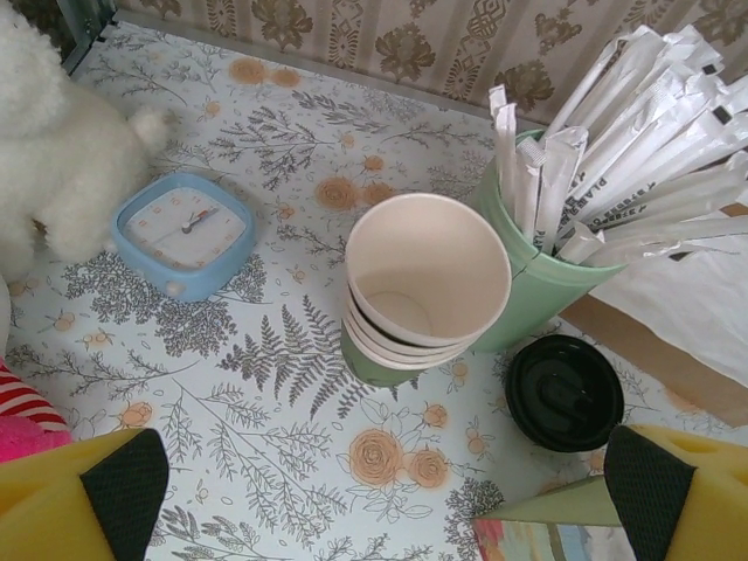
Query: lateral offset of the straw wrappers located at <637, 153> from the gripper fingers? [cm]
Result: 14.1 right
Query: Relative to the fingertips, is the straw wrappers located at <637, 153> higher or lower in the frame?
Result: higher
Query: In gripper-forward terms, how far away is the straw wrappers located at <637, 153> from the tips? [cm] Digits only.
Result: 18.6
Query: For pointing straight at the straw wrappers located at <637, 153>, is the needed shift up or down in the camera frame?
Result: up
